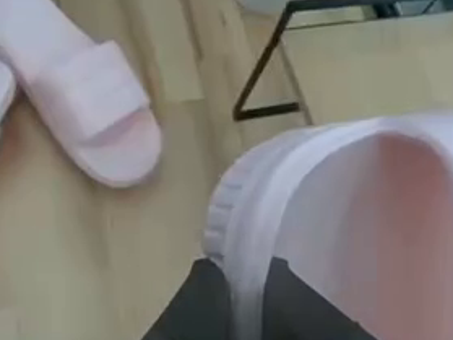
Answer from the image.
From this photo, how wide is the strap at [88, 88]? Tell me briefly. About 9.0 centimetres.
